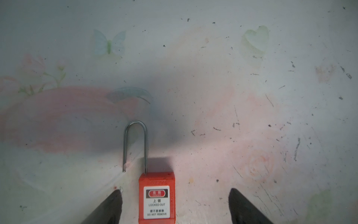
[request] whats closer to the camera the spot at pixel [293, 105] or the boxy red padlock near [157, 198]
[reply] The boxy red padlock near [157, 198].
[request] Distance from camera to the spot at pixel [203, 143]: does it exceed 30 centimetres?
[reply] No.
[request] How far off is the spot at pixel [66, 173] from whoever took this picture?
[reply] Approx. 5.9 inches.
